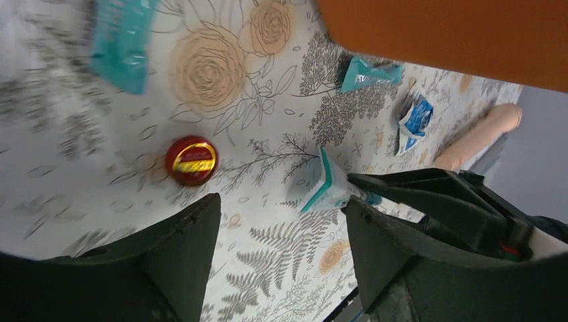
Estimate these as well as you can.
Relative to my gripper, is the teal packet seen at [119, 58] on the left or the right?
Left

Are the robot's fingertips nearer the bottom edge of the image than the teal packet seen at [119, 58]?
Yes

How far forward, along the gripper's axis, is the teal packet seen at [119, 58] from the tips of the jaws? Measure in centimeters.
1.3 centimeters

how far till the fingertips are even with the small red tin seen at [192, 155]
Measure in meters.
0.010 meters

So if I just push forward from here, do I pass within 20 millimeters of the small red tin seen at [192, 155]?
No

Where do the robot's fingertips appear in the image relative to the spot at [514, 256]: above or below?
Above

